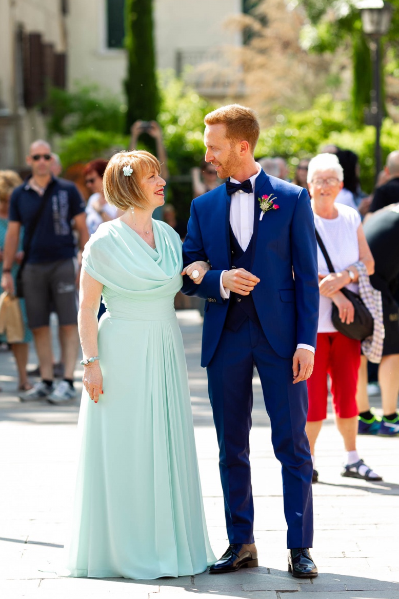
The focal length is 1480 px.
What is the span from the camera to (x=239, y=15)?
51638 millimetres

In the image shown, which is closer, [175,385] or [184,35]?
[175,385]

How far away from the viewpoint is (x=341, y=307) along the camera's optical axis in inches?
355

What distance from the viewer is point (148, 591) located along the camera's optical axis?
6.42 metres

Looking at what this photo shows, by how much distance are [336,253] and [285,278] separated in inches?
103

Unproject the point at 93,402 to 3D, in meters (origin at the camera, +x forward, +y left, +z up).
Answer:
(6.81, 0.49, -0.47)

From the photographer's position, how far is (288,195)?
6663mm

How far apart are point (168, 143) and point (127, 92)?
339cm

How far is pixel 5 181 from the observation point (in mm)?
15209

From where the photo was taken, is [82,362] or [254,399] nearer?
[82,362]

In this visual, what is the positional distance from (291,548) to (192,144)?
103 ft

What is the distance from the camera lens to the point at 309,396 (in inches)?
354

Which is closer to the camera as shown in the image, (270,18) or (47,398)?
(47,398)

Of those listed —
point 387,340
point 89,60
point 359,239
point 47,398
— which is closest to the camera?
point 359,239

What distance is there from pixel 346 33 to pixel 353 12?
192cm

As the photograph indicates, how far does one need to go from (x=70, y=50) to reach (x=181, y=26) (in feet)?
14.8

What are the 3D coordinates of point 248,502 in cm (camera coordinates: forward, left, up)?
(687, -23, -94)

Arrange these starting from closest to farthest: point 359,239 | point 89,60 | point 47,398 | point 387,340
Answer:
1. point 359,239
2. point 387,340
3. point 47,398
4. point 89,60

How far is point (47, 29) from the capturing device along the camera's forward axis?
4556 centimetres

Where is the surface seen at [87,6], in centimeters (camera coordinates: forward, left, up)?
(5065, 381, 1001)

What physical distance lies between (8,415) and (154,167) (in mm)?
6071

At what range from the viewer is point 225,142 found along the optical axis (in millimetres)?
6614

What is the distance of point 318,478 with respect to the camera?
9.39m
